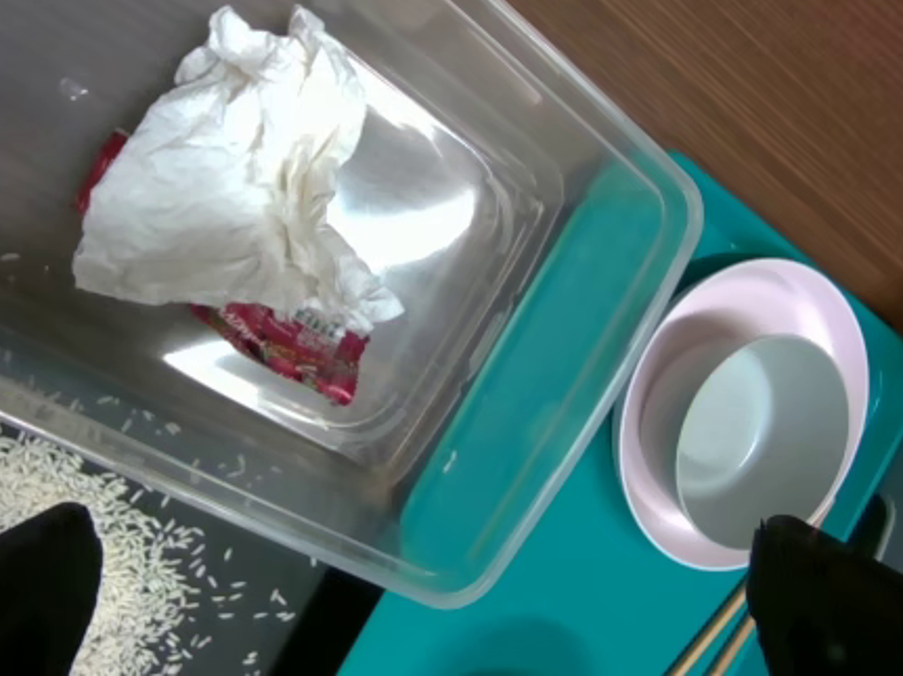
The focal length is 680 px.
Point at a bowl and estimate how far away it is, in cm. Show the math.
Pixel: (767, 415)
Opposite edges: (740, 549), (782, 336)
Size in the image = sqrt((782 - 740)**2 + (549 - 336)**2) = 217 px
Real size ~ 12.3 cm
Distance = focal length * real size / size in the image = 680 * 12.3 / 217 = 38.5 cm
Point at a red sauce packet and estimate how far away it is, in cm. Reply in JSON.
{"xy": [306, 350], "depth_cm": 28.1}
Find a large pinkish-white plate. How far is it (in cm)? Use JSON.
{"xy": [767, 298], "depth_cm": 39.7}
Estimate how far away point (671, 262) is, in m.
0.260
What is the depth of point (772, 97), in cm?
39.4
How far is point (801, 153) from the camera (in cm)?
40.8
